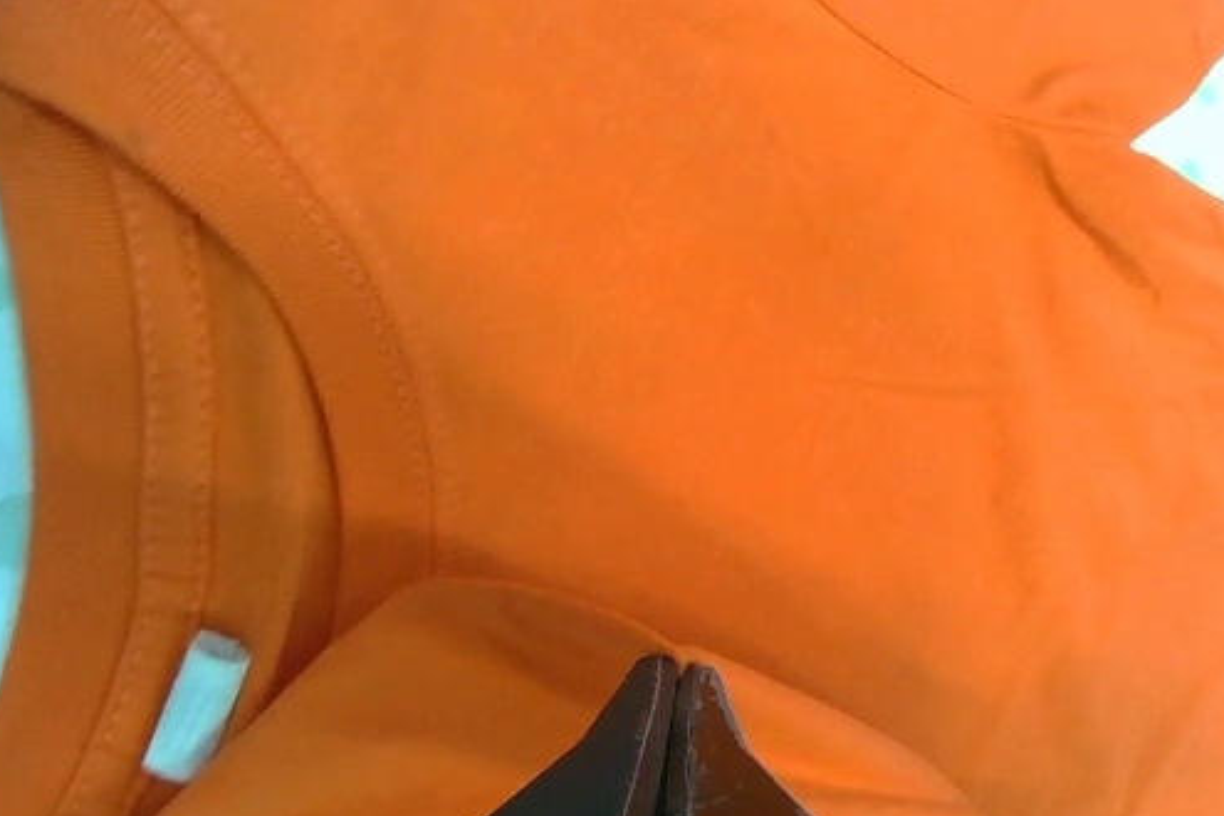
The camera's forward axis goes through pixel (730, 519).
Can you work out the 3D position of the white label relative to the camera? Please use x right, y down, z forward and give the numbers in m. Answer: (-0.093, 0.032, 0.169)
